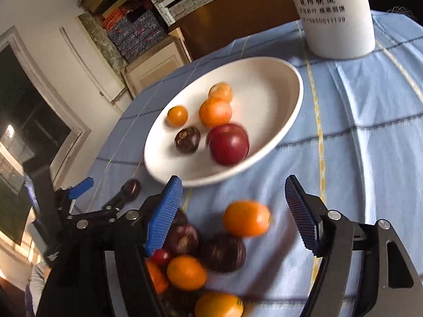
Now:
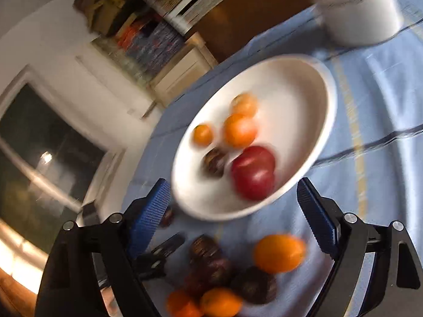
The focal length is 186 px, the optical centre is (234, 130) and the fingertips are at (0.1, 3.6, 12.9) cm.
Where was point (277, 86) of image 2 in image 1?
[253, 80]
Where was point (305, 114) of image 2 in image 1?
[275, 105]
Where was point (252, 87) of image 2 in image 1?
[230, 79]
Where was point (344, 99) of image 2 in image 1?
[313, 98]
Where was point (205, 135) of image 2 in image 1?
[180, 115]
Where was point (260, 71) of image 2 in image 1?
[240, 66]
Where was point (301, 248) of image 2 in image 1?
[269, 212]
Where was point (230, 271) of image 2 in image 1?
[198, 237]
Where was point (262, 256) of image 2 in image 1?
[230, 222]
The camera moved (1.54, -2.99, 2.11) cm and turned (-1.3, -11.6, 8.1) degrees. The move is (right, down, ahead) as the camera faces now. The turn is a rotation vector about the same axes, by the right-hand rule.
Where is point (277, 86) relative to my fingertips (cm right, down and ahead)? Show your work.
In image 1: (253, 80)
Lens distortion: too large to triangulate
Estimated depth ≈ 27.4 cm
Right of the camera ≈ 6.5 cm
Down from the camera ≈ -6.8 cm
From the fingertips = (right, down, depth) - fingertips = (6.5, -6.8, 27.4) - (0.1, 3.6, 12.9) = (6.4, -10.4, 14.5) cm
Between the fingers? no
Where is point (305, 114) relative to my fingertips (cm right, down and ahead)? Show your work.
In image 1: (275, 105)
Lens distortion: small
Corrected for the turn = (275, 105) rotated by (1.3, 11.6, -8.1) degrees = (312, 90)
Parallax in y = 90 - 114 = -24 px
Pixels from centre = 90 - 130 = -40 px
Depth = (focal length × move down - pixels from centre × move ahead) / parallax = (186 × (-2.99) - (-40) × 2.11) / (-24) = (-556.14 - (-84.4)) / (-24) = -471.74 / (-24) = 19.7 cm
Right of the camera ≈ 7.9 cm
Down from the camera ≈ -1.8 cm
From the fingertips = (right, down, depth) - fingertips = (7.9, -1.8, 19.7) - (0.1, 3.6, 12.9) = (7.8, -5.4, 6.8) cm
Between the fingers? no
